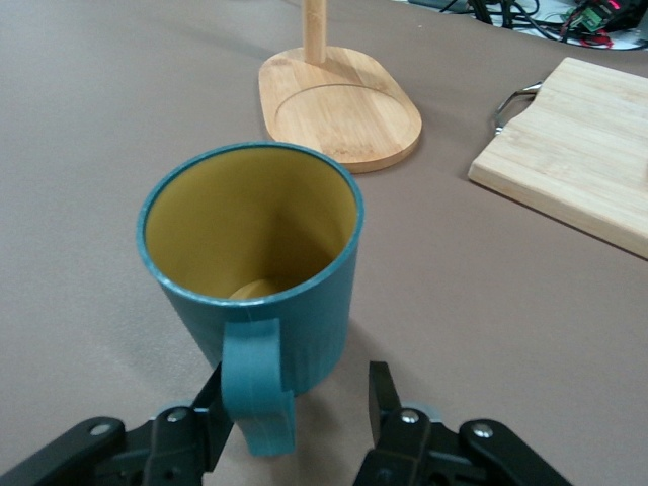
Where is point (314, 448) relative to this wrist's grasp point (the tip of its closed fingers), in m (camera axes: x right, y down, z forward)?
(0.004, 0.030, 0.015)

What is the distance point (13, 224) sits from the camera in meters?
0.270

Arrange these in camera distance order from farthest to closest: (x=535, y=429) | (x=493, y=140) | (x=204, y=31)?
1. (x=204, y=31)
2. (x=493, y=140)
3. (x=535, y=429)

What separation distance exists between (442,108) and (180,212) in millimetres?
307

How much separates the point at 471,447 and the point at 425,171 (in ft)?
0.802

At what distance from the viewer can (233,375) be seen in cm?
10.9

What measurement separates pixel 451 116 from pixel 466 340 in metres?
0.236

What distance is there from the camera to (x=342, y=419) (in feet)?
0.617

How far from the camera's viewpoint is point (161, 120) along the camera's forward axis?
35.8 centimetres

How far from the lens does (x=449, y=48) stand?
47.2 centimetres

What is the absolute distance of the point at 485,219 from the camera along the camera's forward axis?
0.914 ft

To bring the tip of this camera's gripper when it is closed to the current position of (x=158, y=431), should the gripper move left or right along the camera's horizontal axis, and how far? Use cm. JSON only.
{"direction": "left", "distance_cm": 3.6}

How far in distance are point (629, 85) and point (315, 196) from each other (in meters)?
0.389

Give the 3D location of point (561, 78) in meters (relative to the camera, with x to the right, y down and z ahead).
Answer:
(0.231, -0.167, 0.384)

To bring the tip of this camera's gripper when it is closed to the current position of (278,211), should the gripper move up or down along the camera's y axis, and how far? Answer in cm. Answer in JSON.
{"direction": "up", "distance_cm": 7.9}

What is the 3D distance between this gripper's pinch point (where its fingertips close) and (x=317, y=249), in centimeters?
6.5

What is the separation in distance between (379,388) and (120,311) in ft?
0.541

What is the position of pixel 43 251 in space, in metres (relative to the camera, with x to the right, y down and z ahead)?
(-0.186, 0.003, 0.255)

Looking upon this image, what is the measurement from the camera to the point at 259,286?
21.0 cm

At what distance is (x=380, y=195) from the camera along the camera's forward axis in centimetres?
29.4

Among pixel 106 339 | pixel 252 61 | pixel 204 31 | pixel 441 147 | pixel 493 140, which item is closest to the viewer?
pixel 106 339

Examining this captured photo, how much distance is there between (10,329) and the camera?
0.217m

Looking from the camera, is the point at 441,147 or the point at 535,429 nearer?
the point at 535,429

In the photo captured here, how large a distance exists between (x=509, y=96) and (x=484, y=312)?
0.260 metres

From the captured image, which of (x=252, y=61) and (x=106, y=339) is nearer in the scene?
(x=106, y=339)

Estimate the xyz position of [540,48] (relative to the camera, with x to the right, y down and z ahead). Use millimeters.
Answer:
(259, -243, 474)

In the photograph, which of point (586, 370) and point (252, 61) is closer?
point (586, 370)
